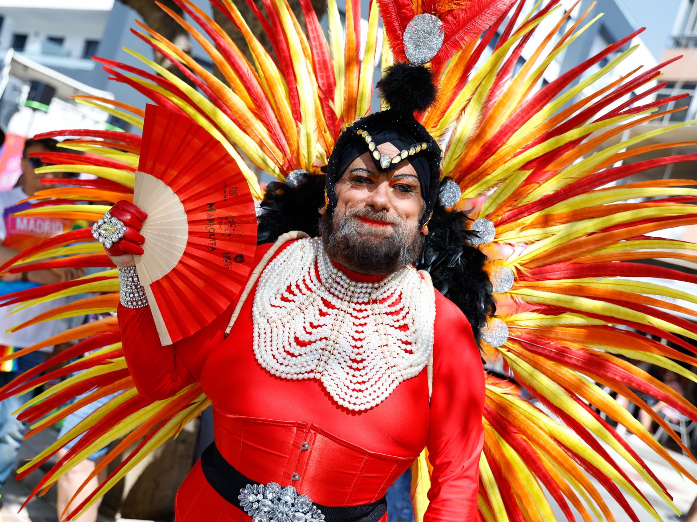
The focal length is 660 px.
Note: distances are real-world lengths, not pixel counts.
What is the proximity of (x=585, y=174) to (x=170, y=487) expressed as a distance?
2.88 meters

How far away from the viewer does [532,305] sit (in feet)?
7.11

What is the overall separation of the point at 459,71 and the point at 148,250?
1.18 meters

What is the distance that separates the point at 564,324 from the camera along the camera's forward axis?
210 centimetres

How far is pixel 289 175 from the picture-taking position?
2.25 m

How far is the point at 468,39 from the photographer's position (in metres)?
1.93

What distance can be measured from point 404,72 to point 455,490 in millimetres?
1155

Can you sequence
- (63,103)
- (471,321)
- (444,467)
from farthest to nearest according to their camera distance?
1. (63,103)
2. (471,321)
3. (444,467)

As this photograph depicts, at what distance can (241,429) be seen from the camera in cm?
180

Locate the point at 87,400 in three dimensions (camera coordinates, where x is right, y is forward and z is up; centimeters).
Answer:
(-87, 221, -47)

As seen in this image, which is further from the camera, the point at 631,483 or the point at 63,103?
the point at 63,103

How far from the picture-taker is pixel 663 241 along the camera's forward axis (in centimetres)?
200

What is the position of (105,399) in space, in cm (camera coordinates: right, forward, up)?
(-123, 334, -70)

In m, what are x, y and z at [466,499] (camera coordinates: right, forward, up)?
(0.31, 1.72, -0.62)

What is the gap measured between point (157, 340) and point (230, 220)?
14.9 inches

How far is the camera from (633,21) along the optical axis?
1427 centimetres

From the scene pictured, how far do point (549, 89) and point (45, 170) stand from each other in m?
1.65

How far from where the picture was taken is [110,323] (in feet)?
7.44

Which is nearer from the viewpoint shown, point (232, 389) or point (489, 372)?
point (232, 389)

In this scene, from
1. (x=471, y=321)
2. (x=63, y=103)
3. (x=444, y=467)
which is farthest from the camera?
(x=63, y=103)

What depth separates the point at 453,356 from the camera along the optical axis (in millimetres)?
1877

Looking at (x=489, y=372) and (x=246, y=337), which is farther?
(x=489, y=372)

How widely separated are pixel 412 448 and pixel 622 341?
2.47 ft
